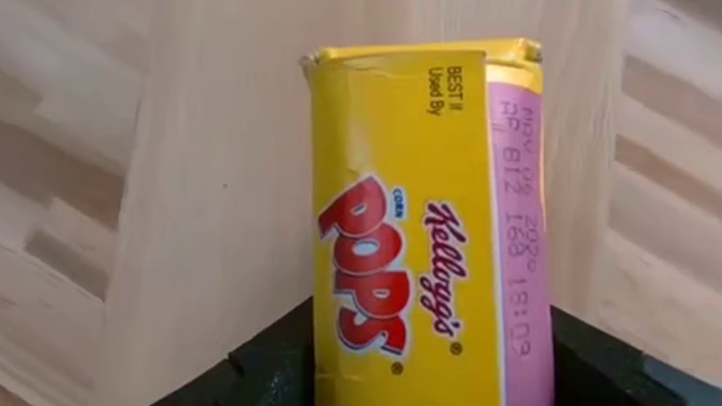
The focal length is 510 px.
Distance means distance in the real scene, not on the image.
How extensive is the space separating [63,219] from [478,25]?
0.318 metres

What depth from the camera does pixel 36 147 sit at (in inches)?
14.78

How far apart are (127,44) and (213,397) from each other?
0.378m

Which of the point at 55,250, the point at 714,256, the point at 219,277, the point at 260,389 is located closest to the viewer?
the point at 260,389

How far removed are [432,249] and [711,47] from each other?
380 millimetres

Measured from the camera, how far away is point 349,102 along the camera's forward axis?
0.076 metres

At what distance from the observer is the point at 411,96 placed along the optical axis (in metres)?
0.074

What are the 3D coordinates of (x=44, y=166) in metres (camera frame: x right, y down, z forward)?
(-0.228, -0.026, 0.373)

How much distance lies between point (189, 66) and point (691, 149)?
0.324 m

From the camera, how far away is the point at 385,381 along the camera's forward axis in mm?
67

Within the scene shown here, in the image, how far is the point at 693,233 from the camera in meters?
0.333

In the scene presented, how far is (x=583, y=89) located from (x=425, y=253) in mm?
165

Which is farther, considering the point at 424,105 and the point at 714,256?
the point at 714,256

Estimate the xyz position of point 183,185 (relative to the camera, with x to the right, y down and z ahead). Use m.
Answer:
(-0.073, -0.007, 0.212)

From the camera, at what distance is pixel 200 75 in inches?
8.50

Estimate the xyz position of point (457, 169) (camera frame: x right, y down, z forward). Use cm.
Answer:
(1.4, -0.5, 7.1)

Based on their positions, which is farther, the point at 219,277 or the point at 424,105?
the point at 219,277

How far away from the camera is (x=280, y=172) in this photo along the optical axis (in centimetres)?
20.9

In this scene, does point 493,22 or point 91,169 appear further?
point 91,169

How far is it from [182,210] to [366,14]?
11.1cm

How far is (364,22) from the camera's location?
0.698ft

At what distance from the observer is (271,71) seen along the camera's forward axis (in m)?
0.214

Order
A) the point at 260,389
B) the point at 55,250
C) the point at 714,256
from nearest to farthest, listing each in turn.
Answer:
the point at 260,389
the point at 714,256
the point at 55,250
